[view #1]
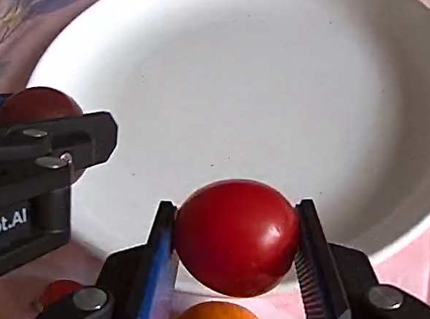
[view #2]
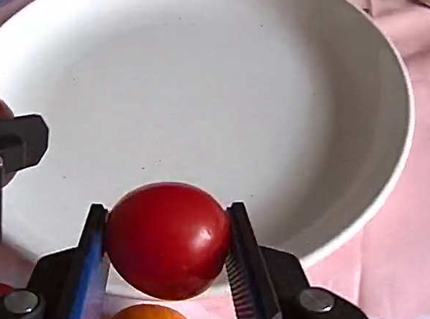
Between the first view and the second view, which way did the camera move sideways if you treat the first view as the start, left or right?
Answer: right
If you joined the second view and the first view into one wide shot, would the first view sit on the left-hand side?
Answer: yes
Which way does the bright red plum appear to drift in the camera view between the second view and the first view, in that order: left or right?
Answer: right
